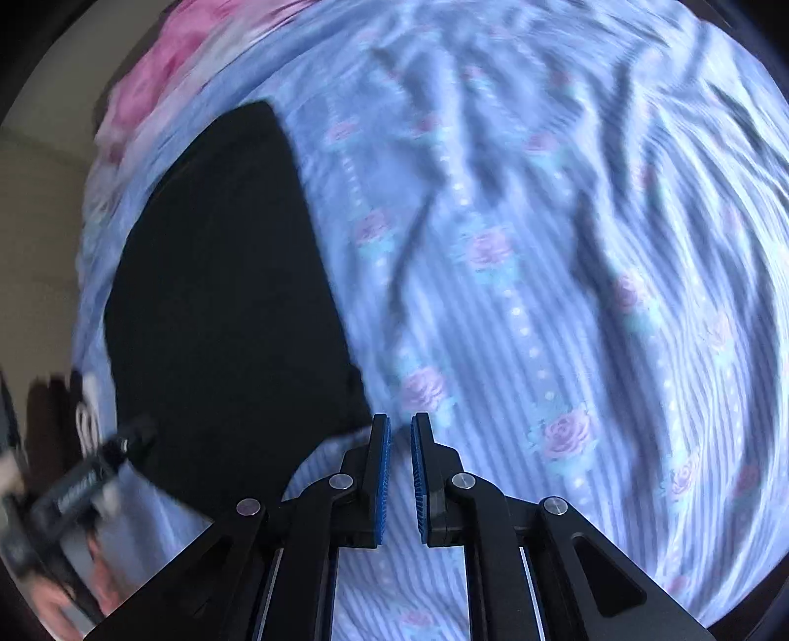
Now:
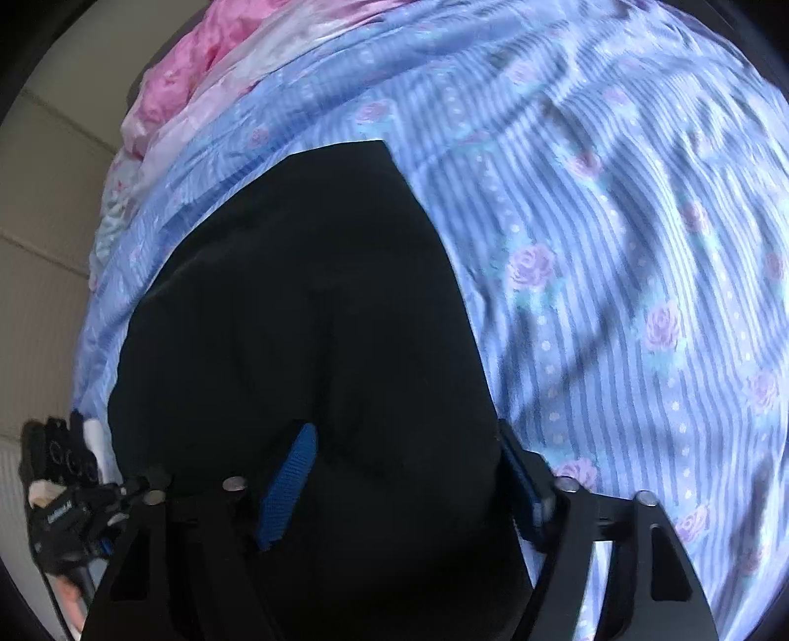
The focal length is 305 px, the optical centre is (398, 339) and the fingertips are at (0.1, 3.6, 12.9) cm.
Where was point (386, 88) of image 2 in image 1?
[284, 68]
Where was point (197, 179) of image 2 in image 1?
[168, 153]
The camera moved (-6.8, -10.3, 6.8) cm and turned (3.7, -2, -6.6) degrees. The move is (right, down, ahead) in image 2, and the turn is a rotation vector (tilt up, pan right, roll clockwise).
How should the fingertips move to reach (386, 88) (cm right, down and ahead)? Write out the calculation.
Same point in image 1: (284, 68)
Lens distortion: too large to triangulate
Estimated depth ≈ 15.0 cm
Right of the camera ≈ -0.8 cm
Down from the camera ≈ -16.6 cm
From the fingertips = (right, down, depth) − fingertips = (-0.8, -16.6, 15.0) − (0.1, 3.6, 12.9) = (-0.9, -20.2, 2.1) cm
If I closed now, would that point be between the fingertips? no
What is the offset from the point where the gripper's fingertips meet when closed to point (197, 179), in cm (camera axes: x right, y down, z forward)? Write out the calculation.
Same point in image 1: (168, 153)
Lens distortion: too large to triangulate
Estimated depth ≈ 19.7 cm
Right of the camera ≈ -17.8 cm
Down from the camera ≈ -14.1 cm
From the fingertips = (right, down, depth) − fingertips = (-17.8, -14.1, 19.7) − (0.1, 3.6, 12.9) = (-17.9, -17.7, 6.8) cm
If I closed now, would that point be between the fingertips? no
